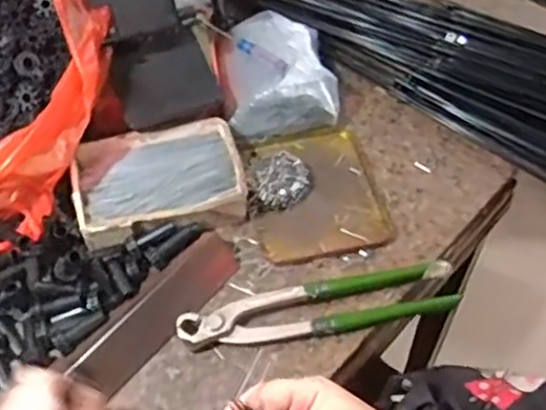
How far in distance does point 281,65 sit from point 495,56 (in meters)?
0.180

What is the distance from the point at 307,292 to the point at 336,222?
0.249 feet

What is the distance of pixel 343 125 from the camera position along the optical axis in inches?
24.28

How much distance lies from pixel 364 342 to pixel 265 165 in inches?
6.49

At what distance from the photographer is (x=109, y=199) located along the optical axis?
542 mm

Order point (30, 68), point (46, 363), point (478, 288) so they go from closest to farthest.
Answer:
1. point (46, 363)
2. point (30, 68)
3. point (478, 288)

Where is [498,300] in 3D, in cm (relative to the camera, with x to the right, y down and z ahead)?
(44.7, 18.9, 141.2)

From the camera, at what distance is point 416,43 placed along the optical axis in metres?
0.626

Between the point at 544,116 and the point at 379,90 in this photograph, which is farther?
the point at 379,90

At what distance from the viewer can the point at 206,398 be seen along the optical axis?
47.6cm

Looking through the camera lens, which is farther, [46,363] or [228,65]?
[228,65]

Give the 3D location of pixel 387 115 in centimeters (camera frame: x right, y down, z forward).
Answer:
(10.1, -7.9, 62.0)

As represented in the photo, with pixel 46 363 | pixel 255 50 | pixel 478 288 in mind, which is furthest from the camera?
pixel 478 288

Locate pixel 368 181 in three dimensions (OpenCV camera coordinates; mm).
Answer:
(78, -19, 578)

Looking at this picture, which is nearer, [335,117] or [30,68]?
[30,68]

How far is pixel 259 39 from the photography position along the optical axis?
23.96 inches

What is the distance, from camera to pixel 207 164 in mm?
565

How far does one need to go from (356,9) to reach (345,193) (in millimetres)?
195

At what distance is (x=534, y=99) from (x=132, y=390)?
384 mm

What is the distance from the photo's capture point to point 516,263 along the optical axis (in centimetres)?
138.0

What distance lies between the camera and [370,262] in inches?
21.05

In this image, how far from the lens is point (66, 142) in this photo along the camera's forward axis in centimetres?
51.2

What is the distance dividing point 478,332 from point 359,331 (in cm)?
102.0
